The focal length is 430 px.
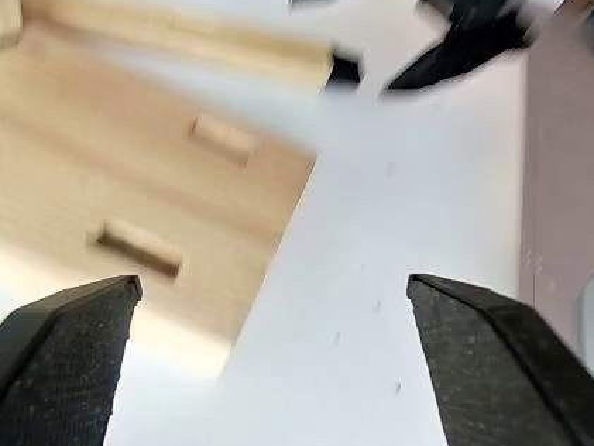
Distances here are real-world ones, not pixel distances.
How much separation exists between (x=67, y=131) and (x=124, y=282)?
0.442ft

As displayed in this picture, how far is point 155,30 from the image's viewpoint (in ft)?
0.910

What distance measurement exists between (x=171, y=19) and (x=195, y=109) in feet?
0.300

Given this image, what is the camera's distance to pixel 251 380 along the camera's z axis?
174mm

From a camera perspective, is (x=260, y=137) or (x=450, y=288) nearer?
(x=450, y=288)

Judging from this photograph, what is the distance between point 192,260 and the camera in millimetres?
176

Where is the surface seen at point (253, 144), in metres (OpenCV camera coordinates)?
(-0.024, -0.042, 0.235)

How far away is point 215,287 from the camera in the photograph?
171 millimetres

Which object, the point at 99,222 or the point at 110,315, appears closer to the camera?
the point at 110,315

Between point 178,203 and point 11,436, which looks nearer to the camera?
point 11,436

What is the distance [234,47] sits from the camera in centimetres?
29.6

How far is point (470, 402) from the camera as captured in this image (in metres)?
0.072

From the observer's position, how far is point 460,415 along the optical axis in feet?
0.247

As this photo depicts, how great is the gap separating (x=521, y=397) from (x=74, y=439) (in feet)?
0.223

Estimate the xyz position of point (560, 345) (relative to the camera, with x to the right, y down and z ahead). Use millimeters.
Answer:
(38, 18, 65)

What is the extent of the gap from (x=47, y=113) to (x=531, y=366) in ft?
0.701

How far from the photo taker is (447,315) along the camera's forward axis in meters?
0.082

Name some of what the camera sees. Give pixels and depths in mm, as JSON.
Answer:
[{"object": "board", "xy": [51, 160], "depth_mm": 181}]
